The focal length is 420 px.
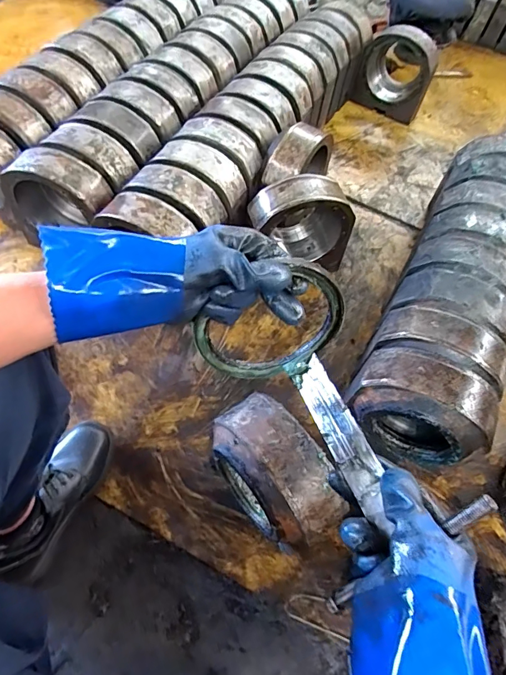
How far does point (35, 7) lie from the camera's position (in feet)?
5.063

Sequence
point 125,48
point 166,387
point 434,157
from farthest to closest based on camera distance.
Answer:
point 434,157 → point 125,48 → point 166,387

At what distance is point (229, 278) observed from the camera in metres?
0.364

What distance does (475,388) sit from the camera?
648 mm

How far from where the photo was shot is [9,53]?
1411 mm

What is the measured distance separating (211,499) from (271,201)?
1.933 ft

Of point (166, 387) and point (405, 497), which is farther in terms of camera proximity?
point (166, 387)

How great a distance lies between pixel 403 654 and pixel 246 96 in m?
1.089

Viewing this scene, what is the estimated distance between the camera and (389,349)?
0.716m

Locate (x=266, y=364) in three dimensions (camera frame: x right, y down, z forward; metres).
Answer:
(0.016, 0.032, 0.492)

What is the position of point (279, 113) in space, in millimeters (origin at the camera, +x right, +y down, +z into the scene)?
(64, -544, 1020)

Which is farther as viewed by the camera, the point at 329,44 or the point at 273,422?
the point at 329,44

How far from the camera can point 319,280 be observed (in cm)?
41.5

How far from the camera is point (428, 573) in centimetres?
27.4

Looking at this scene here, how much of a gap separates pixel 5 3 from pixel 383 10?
147.3 cm

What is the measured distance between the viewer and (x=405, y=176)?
1.262 meters

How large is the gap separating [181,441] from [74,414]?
8.37 inches

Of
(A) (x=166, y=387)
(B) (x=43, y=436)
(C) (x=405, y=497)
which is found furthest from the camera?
(A) (x=166, y=387)

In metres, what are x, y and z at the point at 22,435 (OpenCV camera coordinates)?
(-0.234, 0.099, 0.426)

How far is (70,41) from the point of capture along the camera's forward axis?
3.481 ft

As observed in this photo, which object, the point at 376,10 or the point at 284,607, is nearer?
the point at 284,607

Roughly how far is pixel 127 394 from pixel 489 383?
2.158ft

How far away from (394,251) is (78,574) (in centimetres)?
99.3
